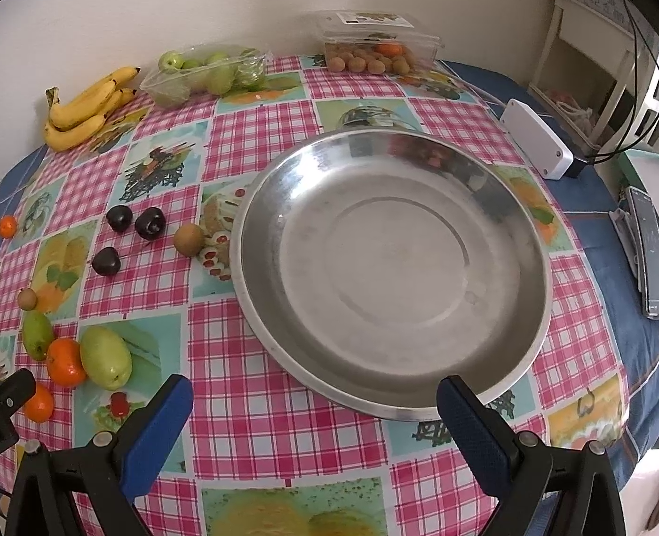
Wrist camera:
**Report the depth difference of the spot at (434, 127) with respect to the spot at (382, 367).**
about 122mm

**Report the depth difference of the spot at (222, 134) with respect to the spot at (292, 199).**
about 61mm

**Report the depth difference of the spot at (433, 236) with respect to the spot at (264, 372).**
about 50mm

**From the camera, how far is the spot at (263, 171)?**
about 207mm

